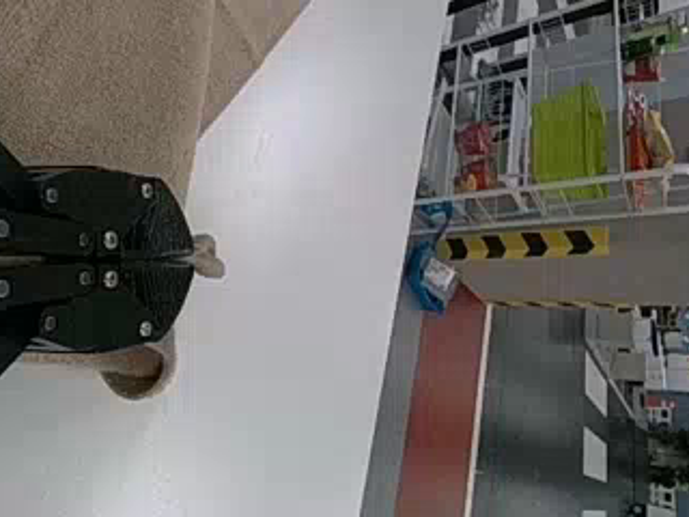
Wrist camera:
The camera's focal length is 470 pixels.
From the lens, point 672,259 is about 1947 mm away.
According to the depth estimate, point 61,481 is 220 mm from the camera.
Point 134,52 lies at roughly 241 mm from the camera.
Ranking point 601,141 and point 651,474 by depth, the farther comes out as point 651,474.
